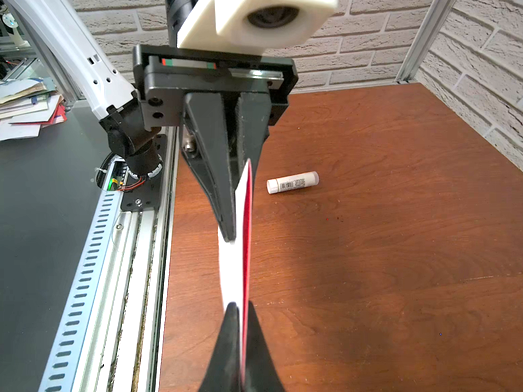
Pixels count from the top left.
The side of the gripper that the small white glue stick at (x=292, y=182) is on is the right.
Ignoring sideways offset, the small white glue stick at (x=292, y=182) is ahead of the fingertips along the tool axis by 0.322 m.
